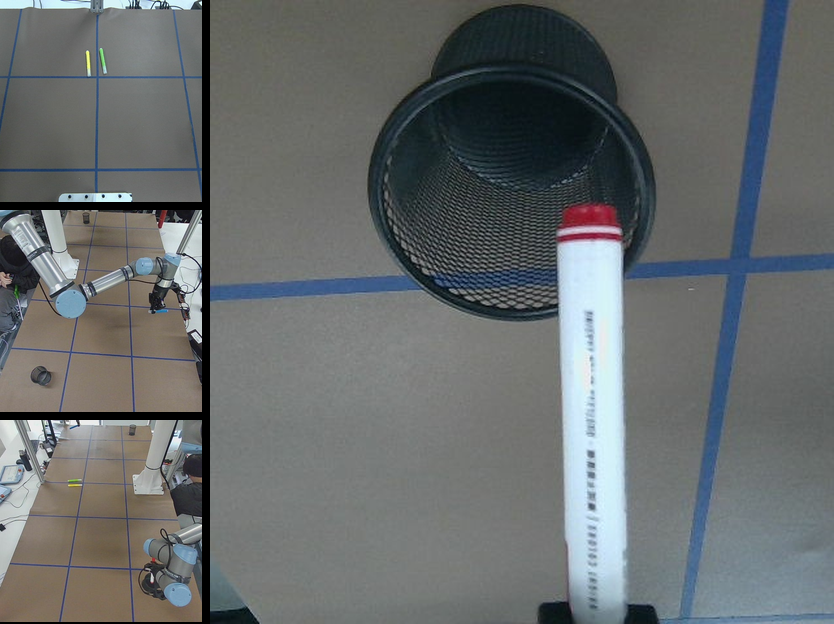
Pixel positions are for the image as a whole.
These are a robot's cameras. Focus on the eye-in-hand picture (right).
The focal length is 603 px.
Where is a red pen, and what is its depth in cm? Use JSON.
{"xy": [592, 417], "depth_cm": 12.6}
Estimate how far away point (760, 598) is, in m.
0.536
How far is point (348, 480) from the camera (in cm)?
43.8
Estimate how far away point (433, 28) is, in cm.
25.3
